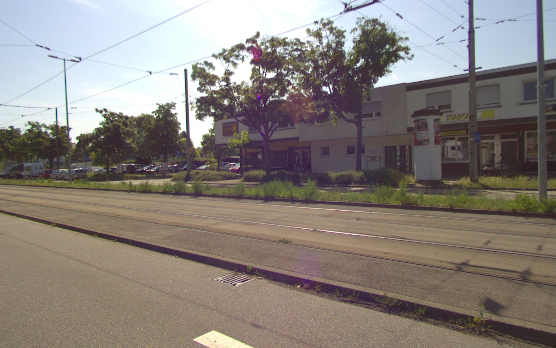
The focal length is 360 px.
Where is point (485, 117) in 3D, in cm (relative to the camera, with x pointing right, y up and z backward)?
(1380, 368, -2454)

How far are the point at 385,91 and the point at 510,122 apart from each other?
8712 mm

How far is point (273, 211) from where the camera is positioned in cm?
1111

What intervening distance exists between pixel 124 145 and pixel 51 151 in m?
20.4

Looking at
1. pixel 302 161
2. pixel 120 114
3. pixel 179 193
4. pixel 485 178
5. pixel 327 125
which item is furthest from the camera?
pixel 120 114

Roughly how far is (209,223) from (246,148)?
26.6 m

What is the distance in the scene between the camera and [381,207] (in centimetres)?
1098

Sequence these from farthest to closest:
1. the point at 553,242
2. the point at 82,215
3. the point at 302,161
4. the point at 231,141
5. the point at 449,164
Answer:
the point at 302,161, the point at 231,141, the point at 449,164, the point at 82,215, the point at 553,242

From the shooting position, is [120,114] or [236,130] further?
[120,114]

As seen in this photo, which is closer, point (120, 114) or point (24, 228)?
point (24, 228)

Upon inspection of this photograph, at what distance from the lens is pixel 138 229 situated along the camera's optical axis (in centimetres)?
877

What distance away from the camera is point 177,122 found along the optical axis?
49.0 metres

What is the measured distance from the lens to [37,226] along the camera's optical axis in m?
10.2

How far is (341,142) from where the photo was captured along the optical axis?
3339 centimetres

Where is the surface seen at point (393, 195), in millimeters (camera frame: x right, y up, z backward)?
(3805, -684, -11995)

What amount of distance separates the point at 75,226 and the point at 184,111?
85.8 ft

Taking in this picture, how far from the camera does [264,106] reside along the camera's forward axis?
28.0m

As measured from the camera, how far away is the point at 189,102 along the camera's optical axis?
32.7 meters

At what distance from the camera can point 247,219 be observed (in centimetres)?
957

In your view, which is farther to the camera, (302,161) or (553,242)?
(302,161)

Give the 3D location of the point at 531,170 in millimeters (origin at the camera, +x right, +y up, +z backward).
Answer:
(16958, 214, -24807)

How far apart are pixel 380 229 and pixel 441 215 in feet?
9.14

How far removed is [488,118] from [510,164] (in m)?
3.39
